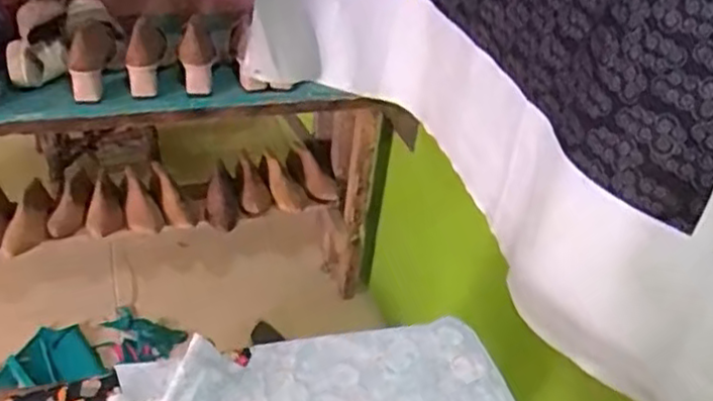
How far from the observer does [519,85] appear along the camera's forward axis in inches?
38.80

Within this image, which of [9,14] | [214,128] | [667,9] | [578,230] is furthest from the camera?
[214,128]

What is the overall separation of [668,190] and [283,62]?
82.4 centimetres

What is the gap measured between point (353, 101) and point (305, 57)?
5.18 inches

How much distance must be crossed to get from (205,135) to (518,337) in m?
1.318

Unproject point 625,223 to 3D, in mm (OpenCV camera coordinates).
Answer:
(293, 25, 779)

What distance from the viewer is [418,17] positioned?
129.8cm

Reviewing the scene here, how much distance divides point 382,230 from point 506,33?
0.724 meters

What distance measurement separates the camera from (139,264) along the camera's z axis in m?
1.627

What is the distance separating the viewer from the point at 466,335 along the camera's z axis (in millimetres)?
765

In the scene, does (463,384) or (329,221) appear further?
(329,221)

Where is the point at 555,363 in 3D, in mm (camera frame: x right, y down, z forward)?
(291, 238, 1041)

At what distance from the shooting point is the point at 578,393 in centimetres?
100.6

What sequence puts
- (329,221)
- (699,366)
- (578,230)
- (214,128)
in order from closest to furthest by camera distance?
(699,366), (578,230), (329,221), (214,128)

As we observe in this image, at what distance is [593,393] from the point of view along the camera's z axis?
97.9 centimetres

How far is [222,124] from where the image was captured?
2.116 m

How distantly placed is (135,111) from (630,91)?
885 millimetres

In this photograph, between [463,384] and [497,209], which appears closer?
[463,384]

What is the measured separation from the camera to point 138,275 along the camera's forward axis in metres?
1.654

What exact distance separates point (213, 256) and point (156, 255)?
0.133 m

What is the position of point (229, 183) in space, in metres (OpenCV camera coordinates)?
(-0.279, -0.038, 1.552)

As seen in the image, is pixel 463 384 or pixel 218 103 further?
pixel 218 103

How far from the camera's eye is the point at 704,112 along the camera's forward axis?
676 millimetres
